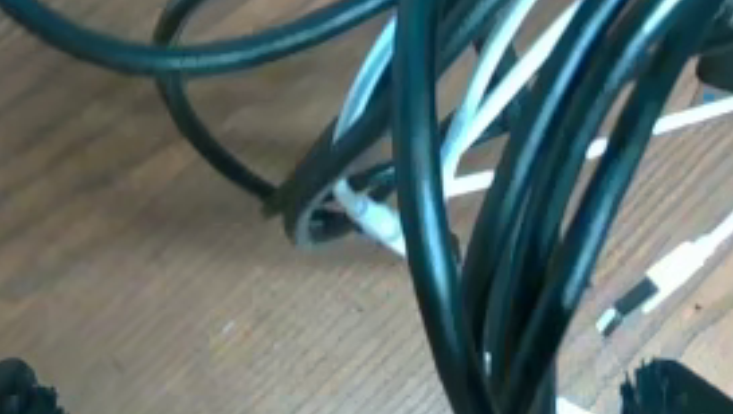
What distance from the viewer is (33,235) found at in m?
0.304

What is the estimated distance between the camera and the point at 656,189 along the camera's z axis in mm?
324

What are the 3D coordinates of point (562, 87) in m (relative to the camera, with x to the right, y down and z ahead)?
(0.025, -0.016, 0.112)

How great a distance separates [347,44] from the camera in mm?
328

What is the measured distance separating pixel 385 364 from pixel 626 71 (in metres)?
0.205

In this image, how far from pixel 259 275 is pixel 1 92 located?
0.384 ft

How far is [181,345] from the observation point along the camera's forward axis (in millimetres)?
300

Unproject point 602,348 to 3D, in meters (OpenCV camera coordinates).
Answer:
(0.081, 0.048, 0.310)

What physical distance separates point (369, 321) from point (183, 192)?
7.9 centimetres

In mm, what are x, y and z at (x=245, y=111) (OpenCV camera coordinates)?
(-45, -36, 320)

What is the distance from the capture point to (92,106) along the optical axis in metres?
0.316

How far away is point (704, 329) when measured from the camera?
31.4cm

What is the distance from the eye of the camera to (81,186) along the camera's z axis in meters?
0.309

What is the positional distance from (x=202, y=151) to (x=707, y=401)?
0.249 metres

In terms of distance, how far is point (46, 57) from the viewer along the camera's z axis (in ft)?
1.045

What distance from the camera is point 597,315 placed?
31.2cm
